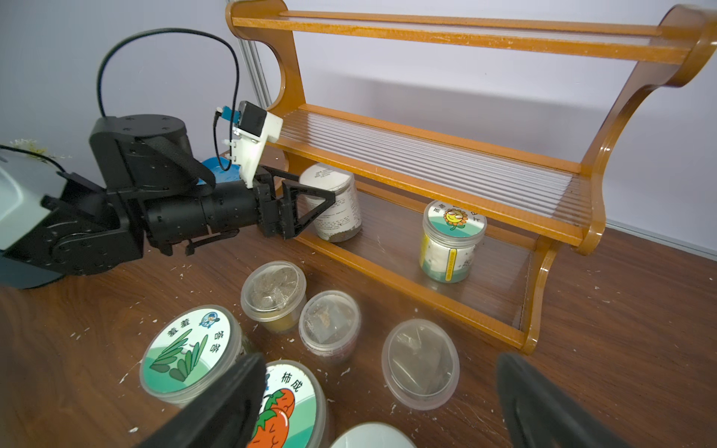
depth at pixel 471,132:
530 millimeters.
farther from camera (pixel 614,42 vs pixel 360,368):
Pixel 360,368.
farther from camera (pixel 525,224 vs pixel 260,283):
Pixel 260,283.
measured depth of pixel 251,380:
82 millimeters.
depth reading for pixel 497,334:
324 millimeters.
